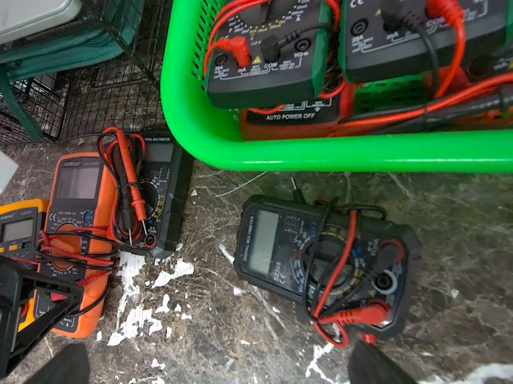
Suppose the black multimeter at [279, 234] is dragged straight away from the orange multimeter at [84, 188]. Which way does it move in the camera's view, left or right?

right

If the right side of the image is trimmed away right up to the gripper, is the orange multimeter at [84, 188] removed?

no

If the photo were rotated a quarter turn clockwise, would the green basket at [497, 145] end up nearer the bottom or top?

bottom

